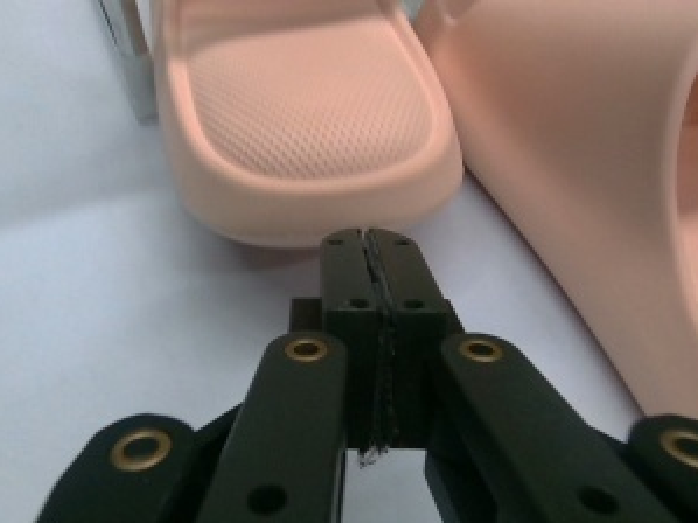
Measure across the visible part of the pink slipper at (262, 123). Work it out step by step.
True span ≈ 8.5 cm
Endpoints: (159, 123), (451, 123)
Span in the image = 451 - 159 = 292 px
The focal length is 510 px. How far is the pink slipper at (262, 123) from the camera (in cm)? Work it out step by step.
Distance = focal length × true span / span in the image = 510 × 8.5 / 292 = 14.8 cm
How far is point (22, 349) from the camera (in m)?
0.149
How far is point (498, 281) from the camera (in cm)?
17.1
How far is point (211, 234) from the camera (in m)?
0.174
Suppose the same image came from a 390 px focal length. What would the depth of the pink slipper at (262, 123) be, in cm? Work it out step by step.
Distance = focal length × true span / span in the image = 390 × 8.5 / 292 = 11.4 cm
